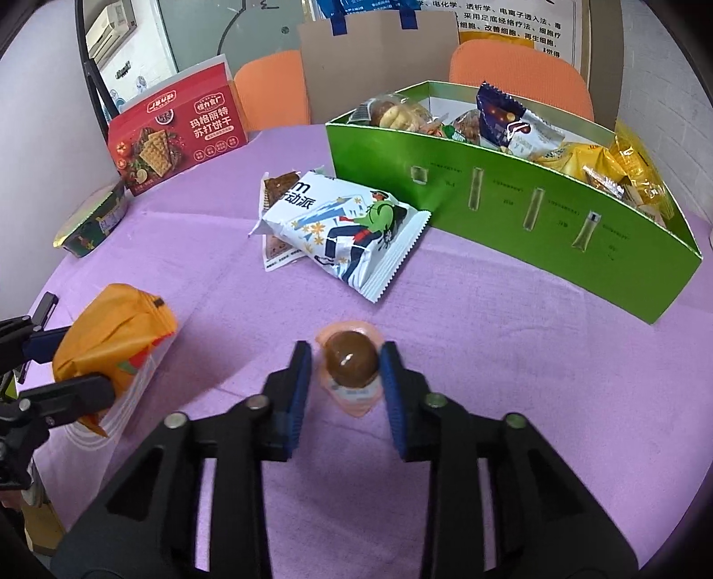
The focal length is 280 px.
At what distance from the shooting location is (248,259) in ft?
0.63

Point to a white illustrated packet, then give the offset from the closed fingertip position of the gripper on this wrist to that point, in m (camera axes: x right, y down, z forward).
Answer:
[343,227], offset (-0.001, -0.065, 0.020)

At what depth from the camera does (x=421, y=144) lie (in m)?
0.14

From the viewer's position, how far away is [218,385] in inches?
5.17

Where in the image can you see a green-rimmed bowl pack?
(92, 223)

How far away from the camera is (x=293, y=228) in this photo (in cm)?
15.4

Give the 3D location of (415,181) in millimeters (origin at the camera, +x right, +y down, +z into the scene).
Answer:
(46, -64, 166)

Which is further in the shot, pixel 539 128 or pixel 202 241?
pixel 202 241

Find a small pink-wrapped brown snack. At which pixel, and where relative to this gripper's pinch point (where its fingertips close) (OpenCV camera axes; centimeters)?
[350, 363], offset (0.2, -0.1, -1.5)

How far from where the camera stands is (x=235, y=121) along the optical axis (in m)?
0.34

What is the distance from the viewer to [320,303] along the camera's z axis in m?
0.16

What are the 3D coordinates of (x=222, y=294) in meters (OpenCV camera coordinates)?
(-0.083, 0.010, 0.174)

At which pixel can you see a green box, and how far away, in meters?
(513, 201), 0.130 meters

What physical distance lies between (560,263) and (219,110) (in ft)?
1.47

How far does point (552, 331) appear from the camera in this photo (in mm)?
119

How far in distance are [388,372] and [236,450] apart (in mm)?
61

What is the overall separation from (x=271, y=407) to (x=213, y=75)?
451mm

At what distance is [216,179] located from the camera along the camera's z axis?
0.31 m

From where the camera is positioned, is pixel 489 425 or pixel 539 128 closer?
pixel 489 425

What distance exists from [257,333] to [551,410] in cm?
16.4

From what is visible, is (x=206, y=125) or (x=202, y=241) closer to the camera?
(x=202, y=241)
